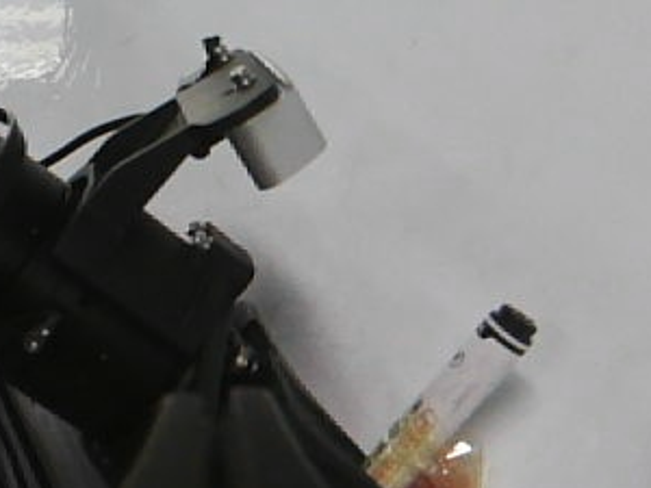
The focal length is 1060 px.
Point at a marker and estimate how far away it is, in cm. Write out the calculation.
Position in the image: (463, 389)
Edges: (378, 485), (524, 314)
Apparent size = √((524 − 378)² + (485 − 314)²) = 225 px
Actual size ≈ 7.1 cm
Distance = focal length × actual size / apparent size = 1060 × 7.1 / 225 = 33.4 cm
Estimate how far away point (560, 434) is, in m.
0.33
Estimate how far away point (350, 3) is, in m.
0.47
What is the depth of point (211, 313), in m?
0.30
